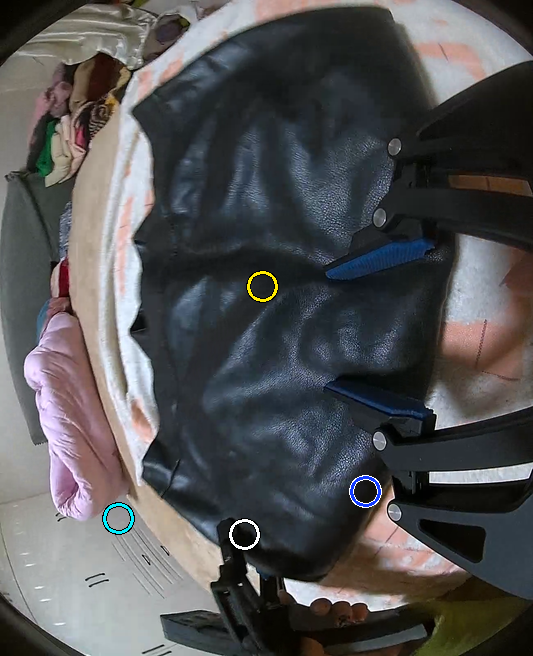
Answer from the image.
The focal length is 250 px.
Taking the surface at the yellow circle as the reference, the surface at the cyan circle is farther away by 54.7 inches.
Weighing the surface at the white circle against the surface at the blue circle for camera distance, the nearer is the surface at the blue circle.
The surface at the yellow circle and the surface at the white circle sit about 7.6 inches from each other.
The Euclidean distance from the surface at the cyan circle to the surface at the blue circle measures 103.8 inches.
